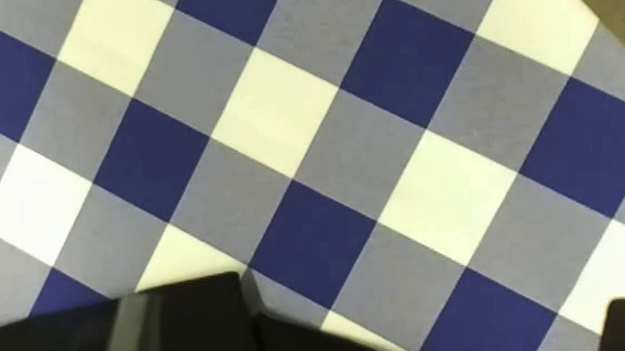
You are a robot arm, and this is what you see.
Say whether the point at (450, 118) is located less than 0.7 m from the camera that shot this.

yes

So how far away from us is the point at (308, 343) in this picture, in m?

0.344 m

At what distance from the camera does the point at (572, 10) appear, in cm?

34.5 cm

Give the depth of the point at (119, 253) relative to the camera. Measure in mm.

363 mm

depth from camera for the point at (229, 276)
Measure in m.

0.348 m

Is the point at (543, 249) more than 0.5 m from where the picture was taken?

no

